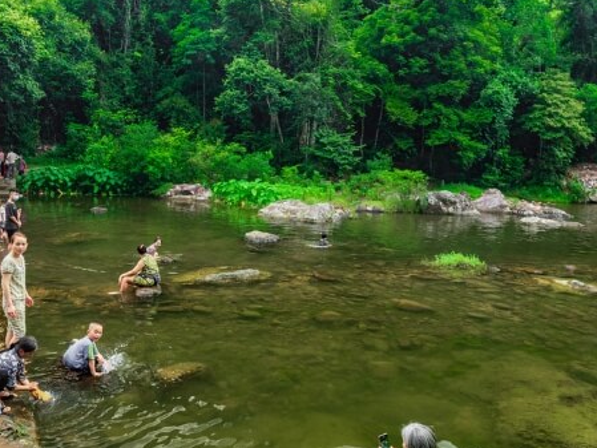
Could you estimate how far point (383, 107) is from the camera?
36.4 meters

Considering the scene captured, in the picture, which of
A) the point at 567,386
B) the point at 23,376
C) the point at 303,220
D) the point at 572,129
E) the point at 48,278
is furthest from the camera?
the point at 572,129

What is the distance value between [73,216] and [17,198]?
13.4 ft

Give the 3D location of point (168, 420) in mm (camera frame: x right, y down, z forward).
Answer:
(-1612, 2432, 6667)

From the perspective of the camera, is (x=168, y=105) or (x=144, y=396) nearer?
(x=144, y=396)

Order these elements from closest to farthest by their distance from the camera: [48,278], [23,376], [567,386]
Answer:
[23,376]
[567,386]
[48,278]

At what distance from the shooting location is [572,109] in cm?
3523

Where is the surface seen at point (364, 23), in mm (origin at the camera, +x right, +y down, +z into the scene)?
(4447, -13431, 35512)

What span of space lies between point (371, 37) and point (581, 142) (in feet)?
54.8

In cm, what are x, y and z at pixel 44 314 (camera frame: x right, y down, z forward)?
(-472, 167, 998)

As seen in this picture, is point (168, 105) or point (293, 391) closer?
point (293, 391)

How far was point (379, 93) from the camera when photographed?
3536 cm

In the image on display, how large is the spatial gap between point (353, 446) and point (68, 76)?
32198 mm

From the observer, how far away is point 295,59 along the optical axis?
3460cm

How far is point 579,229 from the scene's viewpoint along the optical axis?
79.4ft

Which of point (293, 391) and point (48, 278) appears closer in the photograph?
point (293, 391)

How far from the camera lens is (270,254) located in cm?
1622

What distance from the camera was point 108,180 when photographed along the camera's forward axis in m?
29.4

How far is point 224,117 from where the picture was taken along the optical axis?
35.3m

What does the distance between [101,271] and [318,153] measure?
21.3 m

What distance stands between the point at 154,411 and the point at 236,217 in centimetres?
1722

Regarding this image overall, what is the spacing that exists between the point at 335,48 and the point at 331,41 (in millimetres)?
700

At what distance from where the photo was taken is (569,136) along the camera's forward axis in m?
35.9
